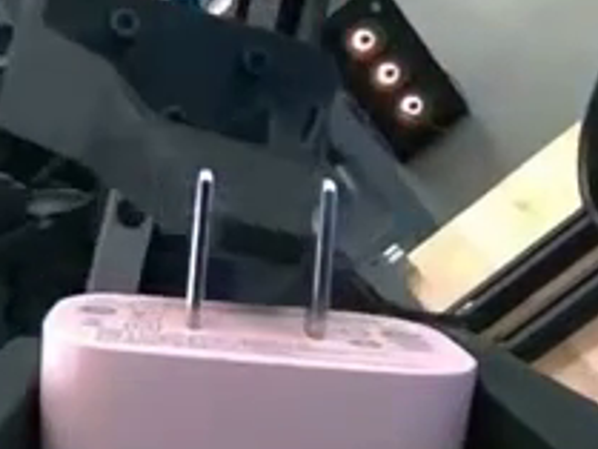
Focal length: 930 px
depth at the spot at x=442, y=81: 267.5 centimetres
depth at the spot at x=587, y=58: 255.3 centimetres
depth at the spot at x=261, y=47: 17.4 centimetres
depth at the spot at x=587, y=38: 264.2 centimetres
